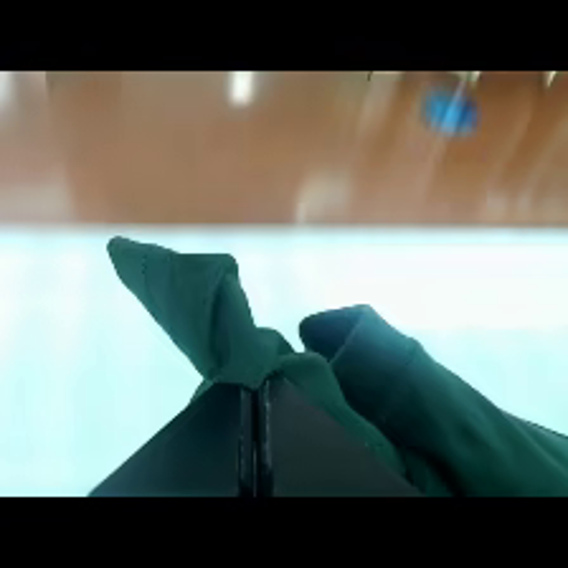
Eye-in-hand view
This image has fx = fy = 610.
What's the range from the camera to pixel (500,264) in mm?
867 millimetres
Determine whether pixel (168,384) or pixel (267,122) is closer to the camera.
Pixel (168,384)
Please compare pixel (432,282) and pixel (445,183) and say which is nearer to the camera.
Pixel (432,282)
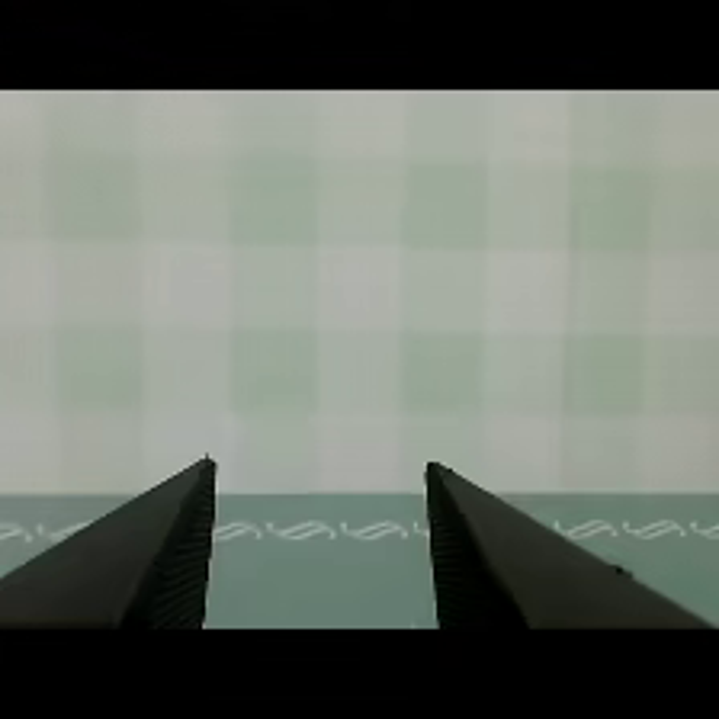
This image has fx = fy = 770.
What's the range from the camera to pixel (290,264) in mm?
353 millimetres
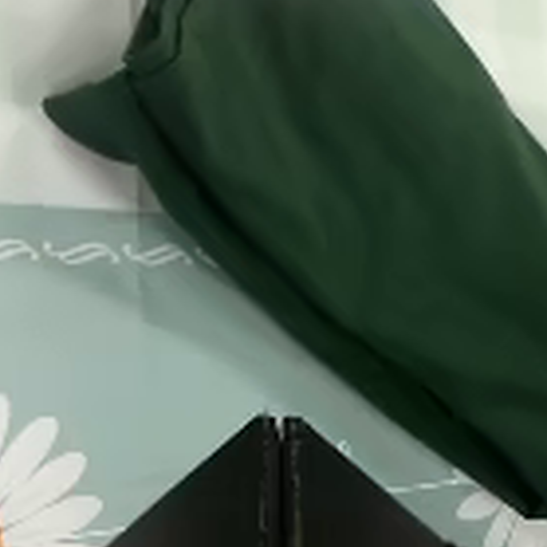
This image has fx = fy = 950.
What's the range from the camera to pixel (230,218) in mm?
424 millimetres
